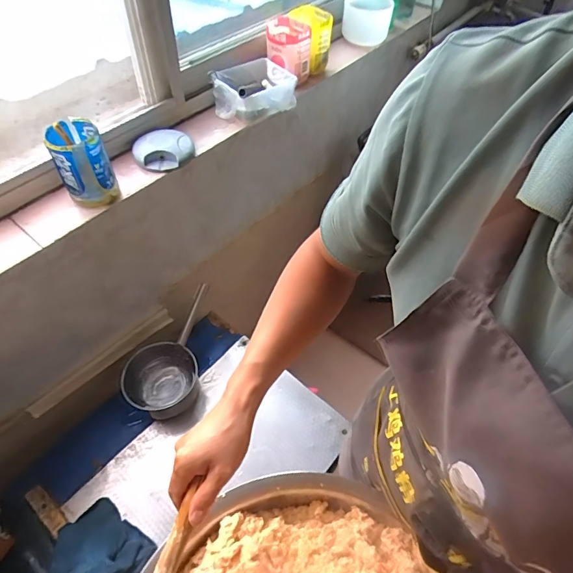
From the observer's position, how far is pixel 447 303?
0.904 ft

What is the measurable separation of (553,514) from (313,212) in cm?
120.4

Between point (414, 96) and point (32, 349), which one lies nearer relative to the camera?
point (414, 96)

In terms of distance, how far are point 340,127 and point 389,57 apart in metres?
0.265

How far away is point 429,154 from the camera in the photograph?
27.3 centimetres

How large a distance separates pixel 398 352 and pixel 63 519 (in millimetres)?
826

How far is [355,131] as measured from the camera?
51.76 inches

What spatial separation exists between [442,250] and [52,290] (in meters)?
0.697

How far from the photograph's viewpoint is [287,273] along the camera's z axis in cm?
51.0

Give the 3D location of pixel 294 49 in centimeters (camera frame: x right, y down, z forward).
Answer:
(1.9, -54.9, 95.5)

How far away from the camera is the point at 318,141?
3.929ft

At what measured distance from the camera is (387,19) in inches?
45.04

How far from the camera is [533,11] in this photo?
1.739 meters

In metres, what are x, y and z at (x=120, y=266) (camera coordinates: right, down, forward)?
(-0.336, -0.041, 0.833)

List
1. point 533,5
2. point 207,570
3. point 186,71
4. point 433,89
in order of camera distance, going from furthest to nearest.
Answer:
point 533,5 > point 186,71 > point 207,570 > point 433,89

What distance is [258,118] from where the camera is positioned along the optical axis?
92.2cm

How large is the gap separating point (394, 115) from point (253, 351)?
299 millimetres

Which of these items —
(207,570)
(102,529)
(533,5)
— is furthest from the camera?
(533,5)

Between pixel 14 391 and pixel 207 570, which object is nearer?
pixel 207 570

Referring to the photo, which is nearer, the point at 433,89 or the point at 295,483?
the point at 433,89

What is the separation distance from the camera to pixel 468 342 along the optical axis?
0.878 feet

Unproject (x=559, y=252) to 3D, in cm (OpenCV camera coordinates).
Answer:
(11.9, -1.5, 17.9)

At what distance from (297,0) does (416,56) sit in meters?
0.427
